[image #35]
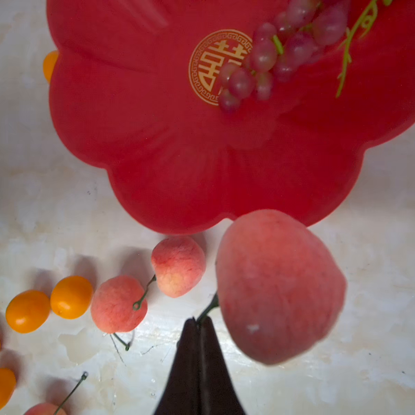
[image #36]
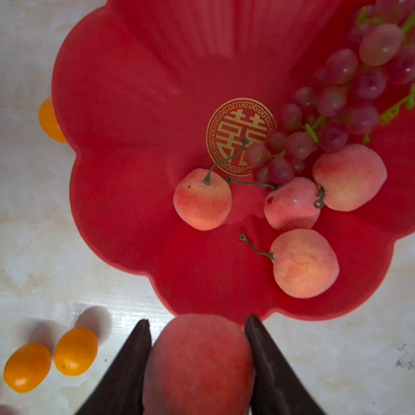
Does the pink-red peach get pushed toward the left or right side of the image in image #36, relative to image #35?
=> right
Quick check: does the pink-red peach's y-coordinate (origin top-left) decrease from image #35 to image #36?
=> yes
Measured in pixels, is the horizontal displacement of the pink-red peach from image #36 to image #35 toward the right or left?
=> left
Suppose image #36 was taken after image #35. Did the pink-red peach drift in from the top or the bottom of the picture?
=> the bottom
